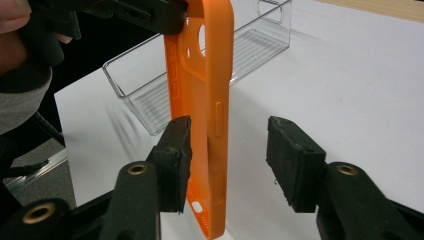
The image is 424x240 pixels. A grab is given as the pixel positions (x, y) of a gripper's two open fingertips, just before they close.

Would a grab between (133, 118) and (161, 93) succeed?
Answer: No

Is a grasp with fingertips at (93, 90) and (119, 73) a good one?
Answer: No

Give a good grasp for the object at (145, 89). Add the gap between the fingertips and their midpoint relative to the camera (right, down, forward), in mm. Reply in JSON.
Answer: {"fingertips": [[113, 102], [133, 89]], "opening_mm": 30, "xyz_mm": [-117, -32, 288]}

